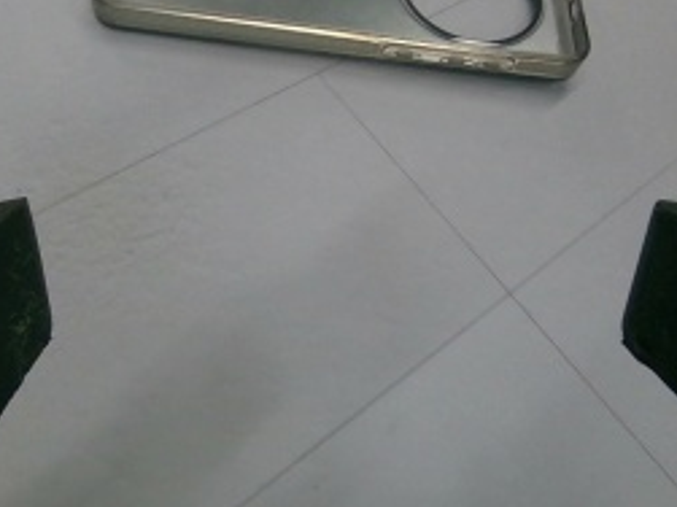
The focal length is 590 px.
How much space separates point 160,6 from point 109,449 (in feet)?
0.44

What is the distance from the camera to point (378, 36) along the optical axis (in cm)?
19.4

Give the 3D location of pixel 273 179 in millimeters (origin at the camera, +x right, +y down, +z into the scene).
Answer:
(-19, -22, 173)

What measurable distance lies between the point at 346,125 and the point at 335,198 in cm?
2.7

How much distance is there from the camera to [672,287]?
0.09 m

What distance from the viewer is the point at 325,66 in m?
0.20

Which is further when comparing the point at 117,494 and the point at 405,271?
the point at 405,271

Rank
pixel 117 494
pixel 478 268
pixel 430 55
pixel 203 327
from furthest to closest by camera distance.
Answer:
pixel 430 55 → pixel 478 268 → pixel 203 327 → pixel 117 494

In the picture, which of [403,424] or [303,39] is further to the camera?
[303,39]

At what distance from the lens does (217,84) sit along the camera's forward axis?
0.600 feet

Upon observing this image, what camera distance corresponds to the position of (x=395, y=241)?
17.3cm

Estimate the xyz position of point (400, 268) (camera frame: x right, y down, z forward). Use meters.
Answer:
(0.017, 0.004, 0.169)

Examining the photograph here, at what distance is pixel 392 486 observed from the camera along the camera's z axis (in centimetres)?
14.3

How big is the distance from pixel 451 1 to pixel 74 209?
15.3 centimetres

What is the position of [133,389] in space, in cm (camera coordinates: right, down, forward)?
(-5.0, 3.3, 14.0)

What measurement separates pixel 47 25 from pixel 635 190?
196 millimetres

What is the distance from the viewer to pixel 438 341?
0.532 ft

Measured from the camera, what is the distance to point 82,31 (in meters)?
0.18

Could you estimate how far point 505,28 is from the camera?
0.719ft

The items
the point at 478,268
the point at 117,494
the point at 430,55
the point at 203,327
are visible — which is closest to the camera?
the point at 117,494

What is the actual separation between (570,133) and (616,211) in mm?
31

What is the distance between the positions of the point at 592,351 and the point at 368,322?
0.215 feet
